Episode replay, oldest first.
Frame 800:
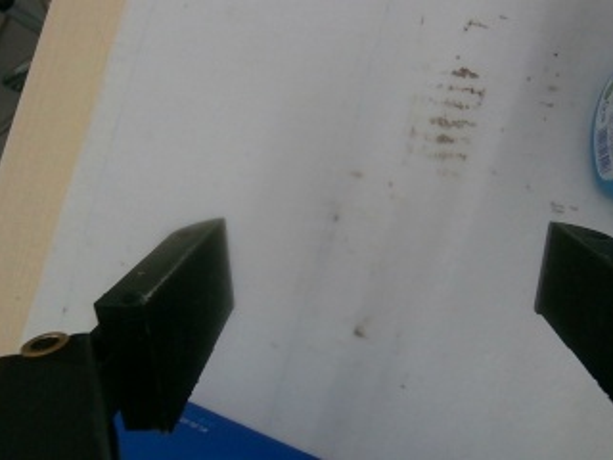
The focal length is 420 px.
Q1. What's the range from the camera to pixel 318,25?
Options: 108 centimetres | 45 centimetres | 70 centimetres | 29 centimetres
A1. 29 centimetres

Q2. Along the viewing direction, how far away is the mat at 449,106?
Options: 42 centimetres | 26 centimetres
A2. 26 centimetres

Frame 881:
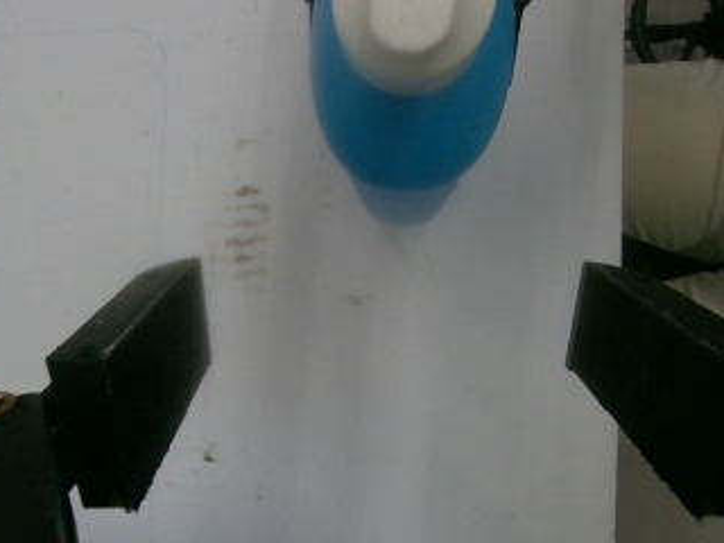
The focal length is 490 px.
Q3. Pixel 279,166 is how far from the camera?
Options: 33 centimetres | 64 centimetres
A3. 33 centimetres

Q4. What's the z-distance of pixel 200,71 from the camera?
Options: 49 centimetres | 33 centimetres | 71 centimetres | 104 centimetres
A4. 33 centimetres

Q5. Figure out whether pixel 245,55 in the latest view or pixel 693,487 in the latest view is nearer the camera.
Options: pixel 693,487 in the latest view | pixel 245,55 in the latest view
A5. pixel 693,487 in the latest view

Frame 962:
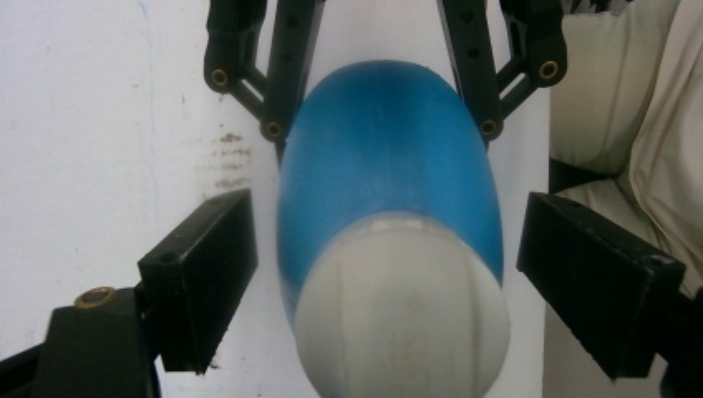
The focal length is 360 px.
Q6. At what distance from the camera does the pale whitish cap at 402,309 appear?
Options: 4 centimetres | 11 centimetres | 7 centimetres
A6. 4 centimetres

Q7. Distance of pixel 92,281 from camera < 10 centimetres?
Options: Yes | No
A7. No

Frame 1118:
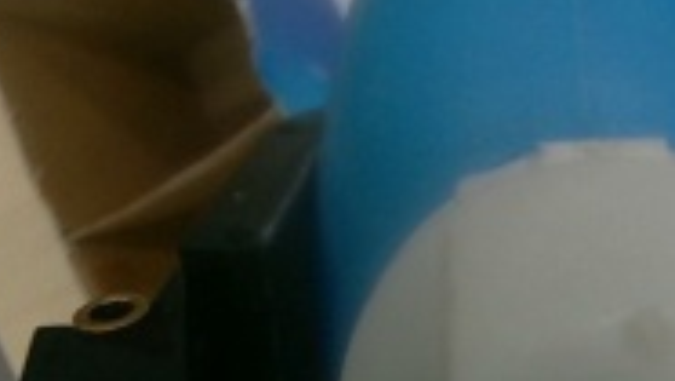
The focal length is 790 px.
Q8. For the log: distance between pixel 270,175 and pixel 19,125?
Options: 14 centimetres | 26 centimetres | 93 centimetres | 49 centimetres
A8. 26 centimetres

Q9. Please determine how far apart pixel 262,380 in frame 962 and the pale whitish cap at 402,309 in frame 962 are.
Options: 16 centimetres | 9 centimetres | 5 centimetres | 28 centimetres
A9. 28 centimetres

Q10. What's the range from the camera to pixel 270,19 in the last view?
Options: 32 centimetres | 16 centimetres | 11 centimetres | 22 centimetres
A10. 32 centimetres

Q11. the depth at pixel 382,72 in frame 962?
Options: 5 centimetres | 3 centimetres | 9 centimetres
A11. 9 centimetres

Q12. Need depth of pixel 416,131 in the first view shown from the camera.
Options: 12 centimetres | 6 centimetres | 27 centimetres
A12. 27 centimetres

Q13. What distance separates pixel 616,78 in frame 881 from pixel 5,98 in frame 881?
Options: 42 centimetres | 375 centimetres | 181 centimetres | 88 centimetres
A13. 42 centimetres

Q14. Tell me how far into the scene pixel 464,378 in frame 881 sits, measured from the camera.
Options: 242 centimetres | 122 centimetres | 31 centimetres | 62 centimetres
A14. 31 centimetres

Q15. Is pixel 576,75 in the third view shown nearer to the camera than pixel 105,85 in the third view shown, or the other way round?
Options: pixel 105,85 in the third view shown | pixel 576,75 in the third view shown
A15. pixel 105,85 in the third view shown

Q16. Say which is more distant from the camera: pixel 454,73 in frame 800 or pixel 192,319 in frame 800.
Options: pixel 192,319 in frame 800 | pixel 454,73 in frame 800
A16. pixel 454,73 in frame 800

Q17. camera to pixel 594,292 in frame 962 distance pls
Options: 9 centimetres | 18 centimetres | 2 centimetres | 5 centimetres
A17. 9 centimetres

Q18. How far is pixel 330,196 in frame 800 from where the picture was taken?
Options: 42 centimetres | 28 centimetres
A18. 28 centimetres

